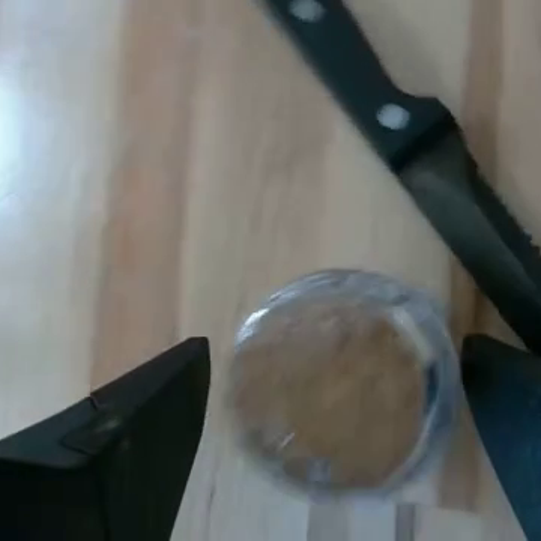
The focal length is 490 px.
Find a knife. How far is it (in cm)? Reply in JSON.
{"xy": [408, 125], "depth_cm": 11.9}
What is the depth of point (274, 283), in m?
0.137
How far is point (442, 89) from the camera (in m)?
0.128
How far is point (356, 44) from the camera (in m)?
0.126
